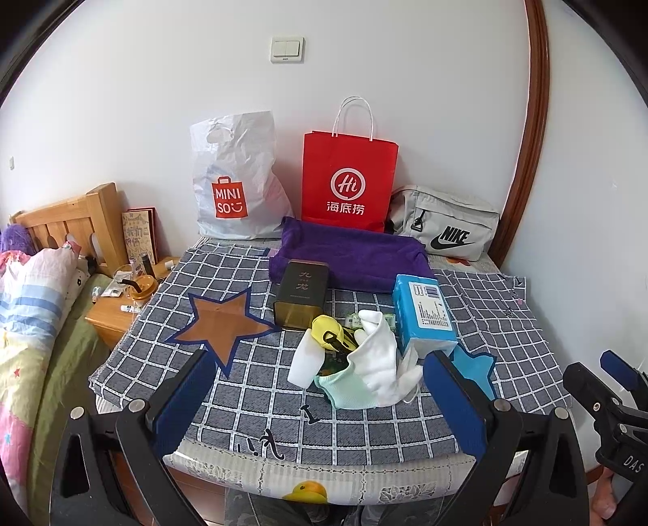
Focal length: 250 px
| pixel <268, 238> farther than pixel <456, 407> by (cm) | 56.9 |
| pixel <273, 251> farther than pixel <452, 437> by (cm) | 33.3 |
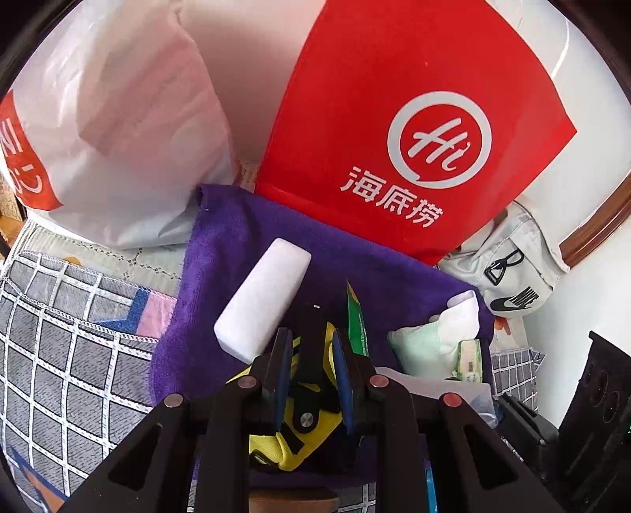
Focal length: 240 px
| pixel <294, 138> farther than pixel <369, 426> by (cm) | 9.0 |
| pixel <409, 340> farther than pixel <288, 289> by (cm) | 6.0 |
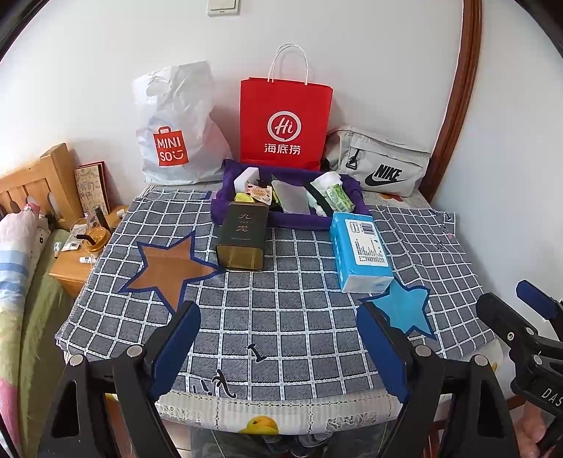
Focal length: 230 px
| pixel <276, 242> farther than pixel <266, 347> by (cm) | 16.2 |
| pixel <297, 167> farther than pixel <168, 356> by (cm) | 56.4 |
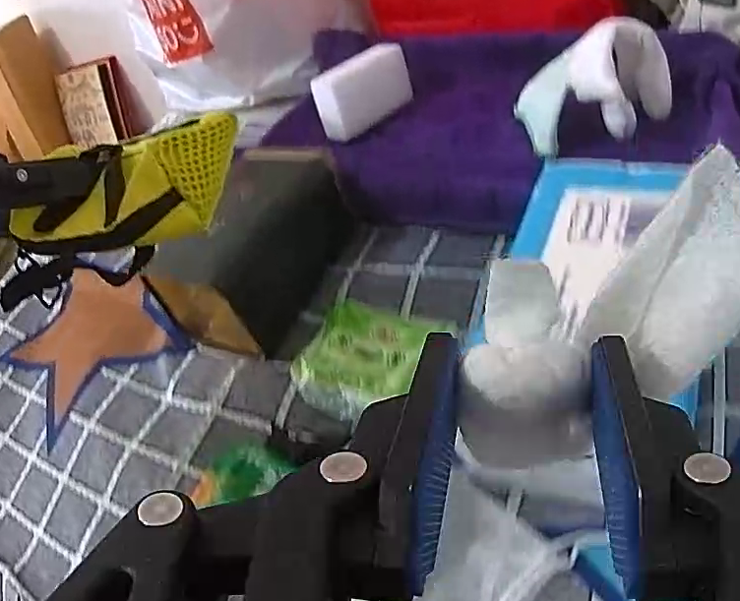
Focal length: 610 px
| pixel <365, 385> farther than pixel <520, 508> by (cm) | 4.0 |
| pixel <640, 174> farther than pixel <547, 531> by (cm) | 3.8 |
